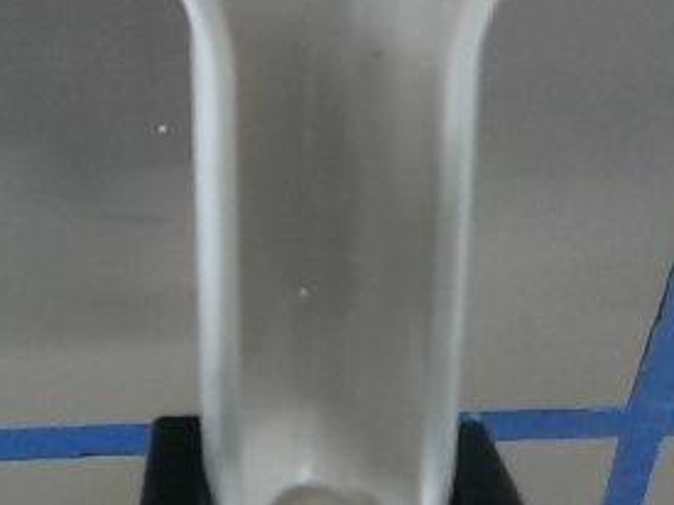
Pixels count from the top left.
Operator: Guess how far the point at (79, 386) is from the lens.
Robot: Close to 223 mm.
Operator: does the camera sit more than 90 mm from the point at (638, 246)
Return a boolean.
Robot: True
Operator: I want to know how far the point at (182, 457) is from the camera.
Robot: The depth is 138 mm.
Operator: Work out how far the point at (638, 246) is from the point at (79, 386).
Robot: About 112 mm, straight-line.
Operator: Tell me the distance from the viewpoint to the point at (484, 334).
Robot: Approximately 229 mm.
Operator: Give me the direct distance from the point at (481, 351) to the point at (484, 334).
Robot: About 5 mm, straight-line.
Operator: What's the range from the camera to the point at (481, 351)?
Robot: The point at (481, 351) sits about 232 mm away.
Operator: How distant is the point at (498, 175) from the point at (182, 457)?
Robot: 95 mm or so.
